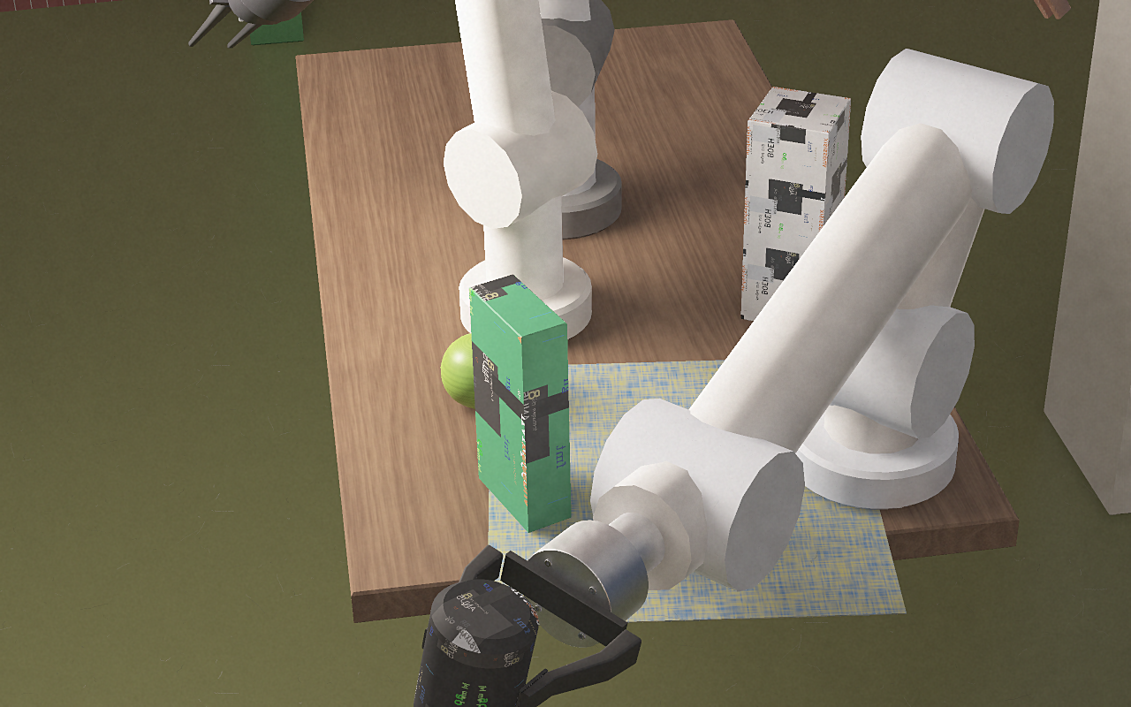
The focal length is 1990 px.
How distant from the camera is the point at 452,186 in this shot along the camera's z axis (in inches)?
65.29

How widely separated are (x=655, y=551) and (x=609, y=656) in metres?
0.109

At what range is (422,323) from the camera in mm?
1737

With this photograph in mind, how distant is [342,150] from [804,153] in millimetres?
578

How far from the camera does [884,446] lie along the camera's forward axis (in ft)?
4.917

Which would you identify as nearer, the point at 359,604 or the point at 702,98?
the point at 359,604

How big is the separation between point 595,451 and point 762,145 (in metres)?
0.292

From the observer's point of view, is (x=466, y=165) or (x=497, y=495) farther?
(x=466, y=165)

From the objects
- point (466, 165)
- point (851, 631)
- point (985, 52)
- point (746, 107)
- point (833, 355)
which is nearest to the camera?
point (833, 355)

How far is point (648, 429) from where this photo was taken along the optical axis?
1323mm

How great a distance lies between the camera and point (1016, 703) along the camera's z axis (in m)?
2.548

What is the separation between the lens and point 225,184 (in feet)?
12.400

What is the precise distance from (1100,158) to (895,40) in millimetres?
1559

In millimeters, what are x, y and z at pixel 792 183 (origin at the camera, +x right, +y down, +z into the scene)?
(187, -141, 1644)

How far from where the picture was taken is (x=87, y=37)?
14.329ft

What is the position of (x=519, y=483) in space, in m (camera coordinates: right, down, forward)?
(-0.034, 0.097, 1.472)

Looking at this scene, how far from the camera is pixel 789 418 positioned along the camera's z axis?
133.8 centimetres
